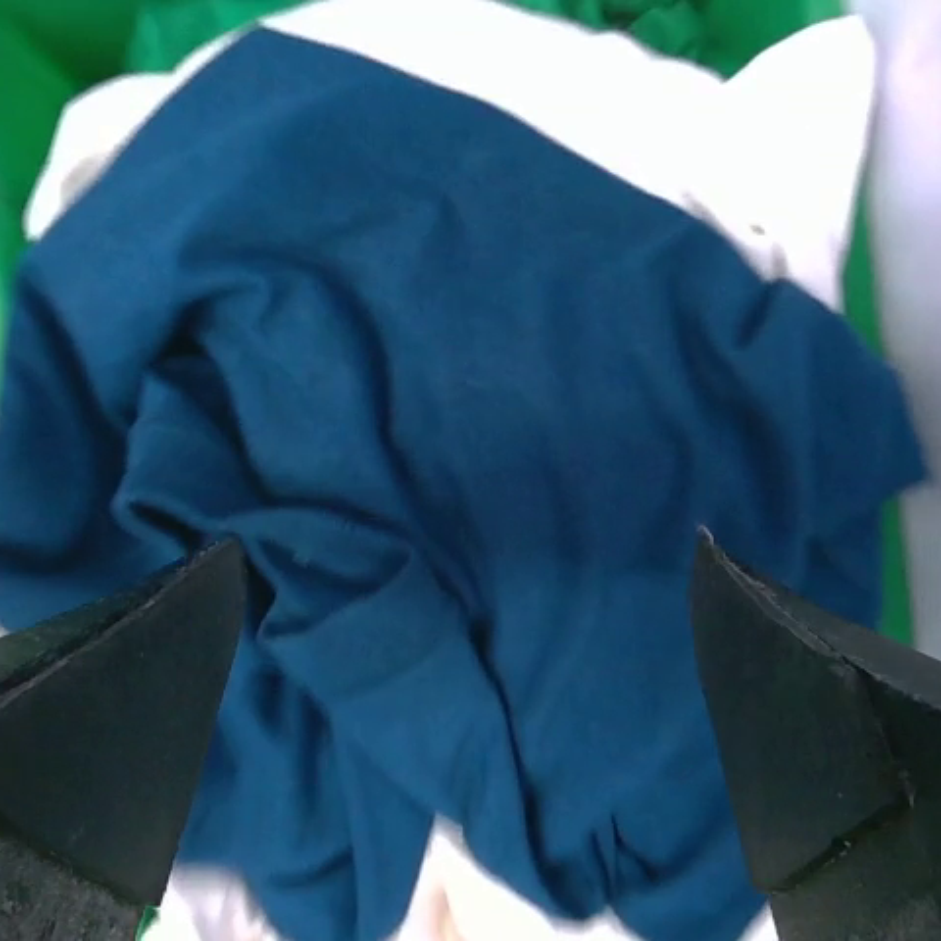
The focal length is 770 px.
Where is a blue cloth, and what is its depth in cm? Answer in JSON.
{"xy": [349, 328], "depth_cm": 18.4}
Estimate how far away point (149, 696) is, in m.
0.109
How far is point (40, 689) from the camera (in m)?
0.083
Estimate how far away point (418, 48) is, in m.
0.193
